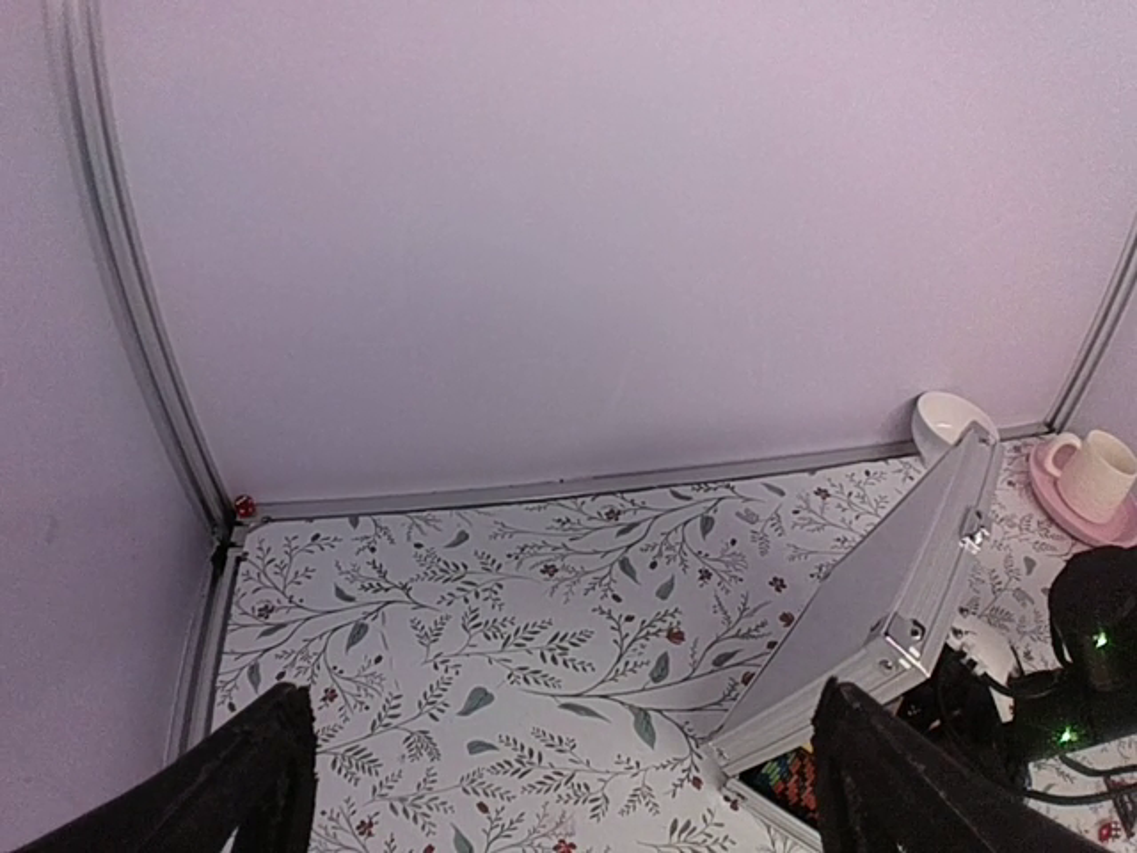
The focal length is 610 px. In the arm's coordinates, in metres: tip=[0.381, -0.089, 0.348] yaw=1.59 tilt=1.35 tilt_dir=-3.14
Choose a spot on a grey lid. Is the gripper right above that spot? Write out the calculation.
Grey lid: pixel (874, 622)
Spot straight below the gripper: below the picture
Error right in the picture: about 0.150 m
Error up in the picture: about 0.092 m
Picture right, in the arm's axes = (cos(yaw), sin(yaw)) = (cos(1.59), sin(1.59)) = (-0.019, 1.000)
Picture up, in the arm's axes = (-sin(yaw), cos(yaw)) = (-1.000, -0.019)
Move = error right * picture right + error up * picture up = 0.150 * (-0.019, 1.000) + 0.092 * (-1.000, -0.019) = (-0.095, 0.148) m
New position = tip + move = (0.381, -0.089) + (-0.095, 0.148) = (0.286, 0.059) m
Distance to move = sqrt((-0.095)^2 + 0.148^2) = 0.176 m
Lined up (within 0.02 m)? 0.176 >= 0.02, so no
